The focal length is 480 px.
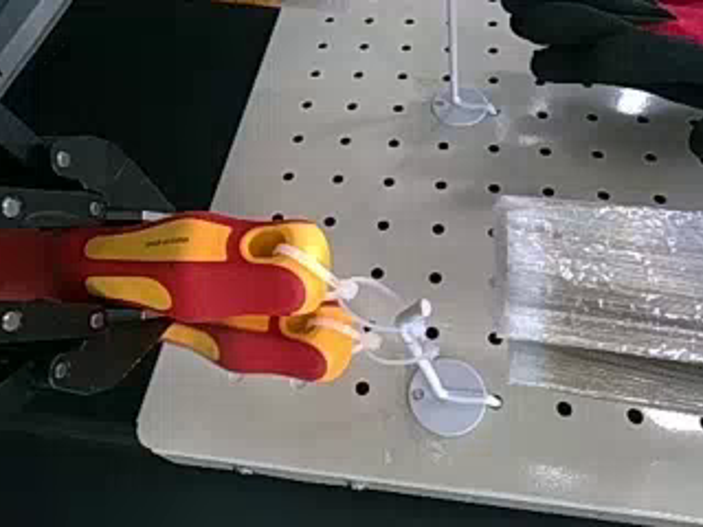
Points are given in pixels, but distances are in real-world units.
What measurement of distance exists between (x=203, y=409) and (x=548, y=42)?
8.75 inches

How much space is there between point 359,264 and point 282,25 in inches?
8.26

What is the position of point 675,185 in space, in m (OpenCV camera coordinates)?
(0.175, -0.042, 0.250)

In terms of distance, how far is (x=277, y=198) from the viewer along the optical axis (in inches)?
10.56

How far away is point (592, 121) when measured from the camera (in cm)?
27.7

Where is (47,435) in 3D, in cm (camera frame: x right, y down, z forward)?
(-14.7, 8.3, 23.4)

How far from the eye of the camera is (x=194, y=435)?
0.210m

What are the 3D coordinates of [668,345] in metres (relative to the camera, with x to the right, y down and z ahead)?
(0.074, 0.019, 0.107)

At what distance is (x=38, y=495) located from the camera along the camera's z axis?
22.4 cm

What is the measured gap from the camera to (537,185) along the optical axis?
0.257 meters

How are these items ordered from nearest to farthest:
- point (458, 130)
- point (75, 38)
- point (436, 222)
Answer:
1. point (436, 222)
2. point (458, 130)
3. point (75, 38)

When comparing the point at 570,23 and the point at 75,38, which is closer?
the point at 570,23

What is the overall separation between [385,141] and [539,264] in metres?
0.185

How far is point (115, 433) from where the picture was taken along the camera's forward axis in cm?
23.0

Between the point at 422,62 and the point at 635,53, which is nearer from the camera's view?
the point at 635,53

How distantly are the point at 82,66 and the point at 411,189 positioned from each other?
0.305m

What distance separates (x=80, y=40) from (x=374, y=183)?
315mm

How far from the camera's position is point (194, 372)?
0.224 metres

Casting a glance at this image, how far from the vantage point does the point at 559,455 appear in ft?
0.633

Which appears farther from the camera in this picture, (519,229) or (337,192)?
(337,192)

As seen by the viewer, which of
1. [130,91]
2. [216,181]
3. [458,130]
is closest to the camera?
[458,130]

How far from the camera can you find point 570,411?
0.204 m

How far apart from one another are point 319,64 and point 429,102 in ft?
0.268
